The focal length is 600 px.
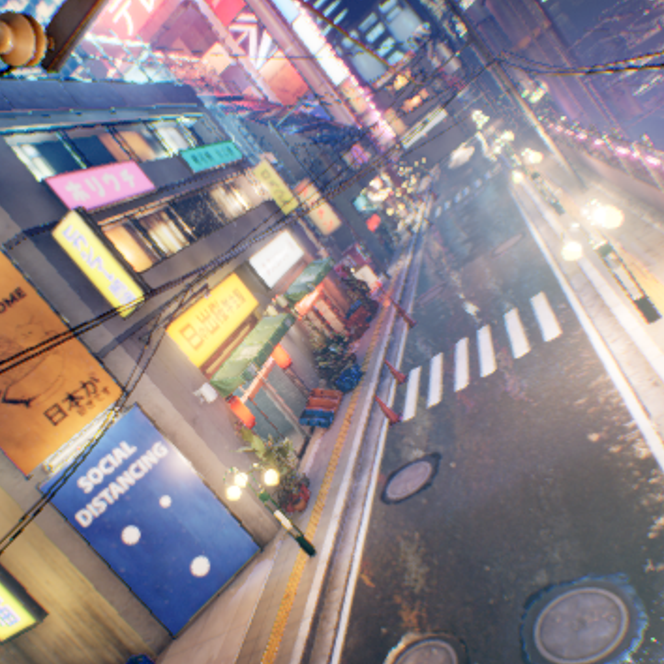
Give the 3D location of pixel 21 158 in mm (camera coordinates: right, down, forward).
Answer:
(-7973, -4432, 14636)

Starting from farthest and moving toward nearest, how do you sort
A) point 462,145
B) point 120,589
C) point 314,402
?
1. point 462,145
2. point 314,402
3. point 120,589

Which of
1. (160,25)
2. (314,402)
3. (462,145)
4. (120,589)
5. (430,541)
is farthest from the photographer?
(462,145)

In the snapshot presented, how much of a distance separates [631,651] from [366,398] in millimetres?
11772

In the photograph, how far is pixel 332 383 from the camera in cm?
2060

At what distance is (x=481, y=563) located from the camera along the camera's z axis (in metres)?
8.85

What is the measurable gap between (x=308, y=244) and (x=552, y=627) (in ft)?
71.4

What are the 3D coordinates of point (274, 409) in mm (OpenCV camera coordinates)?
(-2050, 2694, 20293)

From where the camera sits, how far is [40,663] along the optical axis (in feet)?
42.9

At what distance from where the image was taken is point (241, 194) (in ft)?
85.0

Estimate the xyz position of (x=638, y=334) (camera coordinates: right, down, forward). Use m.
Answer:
(5.17, 0.10, 11.29)

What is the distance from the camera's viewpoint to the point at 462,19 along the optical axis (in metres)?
20.3

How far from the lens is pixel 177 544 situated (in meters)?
12.4

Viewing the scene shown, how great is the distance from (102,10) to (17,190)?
12835 mm

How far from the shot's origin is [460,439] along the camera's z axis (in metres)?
12.5

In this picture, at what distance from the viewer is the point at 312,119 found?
169 ft

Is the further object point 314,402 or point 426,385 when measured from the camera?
point 314,402

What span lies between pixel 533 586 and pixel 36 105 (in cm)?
1580

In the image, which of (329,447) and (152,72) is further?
(152,72)

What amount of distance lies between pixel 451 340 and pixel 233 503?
8252 mm

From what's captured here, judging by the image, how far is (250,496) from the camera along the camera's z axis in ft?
44.4

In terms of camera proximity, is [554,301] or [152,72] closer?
[554,301]

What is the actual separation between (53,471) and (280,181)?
18.0 metres
